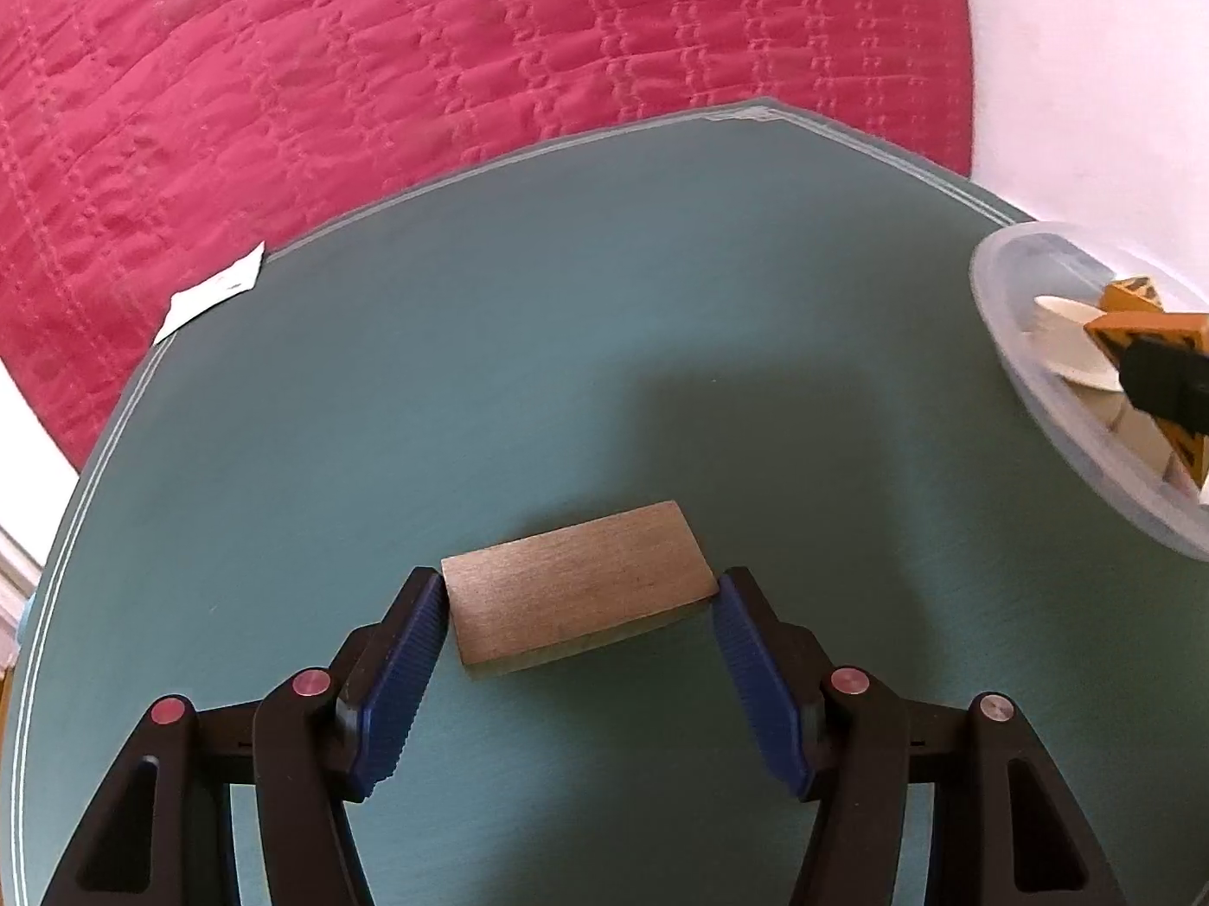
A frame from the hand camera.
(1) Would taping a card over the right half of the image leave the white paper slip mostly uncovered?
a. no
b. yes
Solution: b.
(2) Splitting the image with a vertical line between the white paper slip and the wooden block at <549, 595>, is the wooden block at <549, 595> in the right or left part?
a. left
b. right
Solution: b.
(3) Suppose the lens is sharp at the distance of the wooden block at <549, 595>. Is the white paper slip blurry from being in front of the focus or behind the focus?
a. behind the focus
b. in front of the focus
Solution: a.
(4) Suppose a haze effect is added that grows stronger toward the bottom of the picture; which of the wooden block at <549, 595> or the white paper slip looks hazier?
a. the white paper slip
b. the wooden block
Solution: b.
